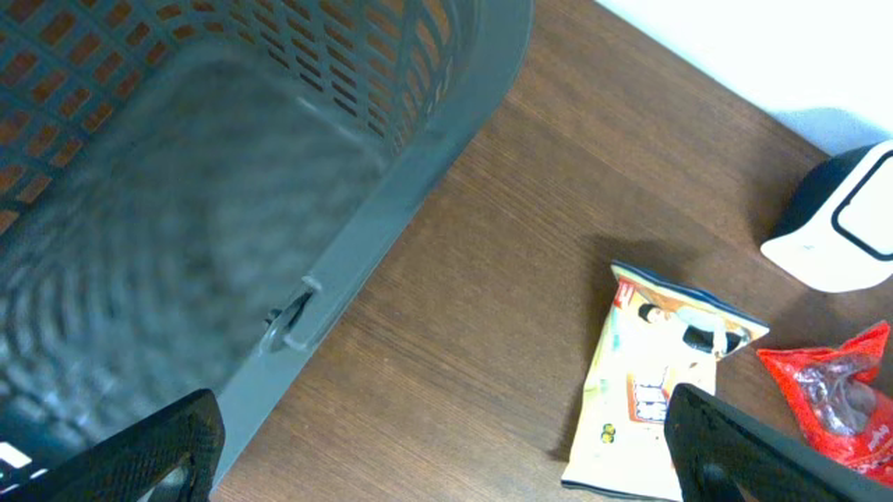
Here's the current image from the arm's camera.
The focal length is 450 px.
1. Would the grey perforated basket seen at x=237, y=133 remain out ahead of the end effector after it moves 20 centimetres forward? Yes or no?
yes
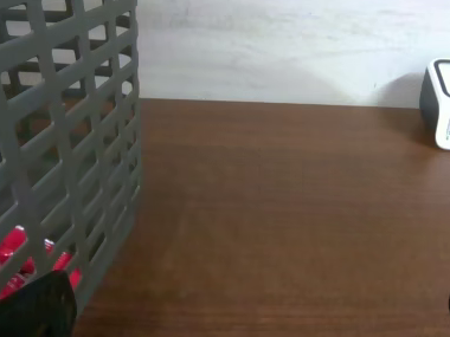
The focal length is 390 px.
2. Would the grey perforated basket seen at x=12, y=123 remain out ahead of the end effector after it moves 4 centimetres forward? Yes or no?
yes
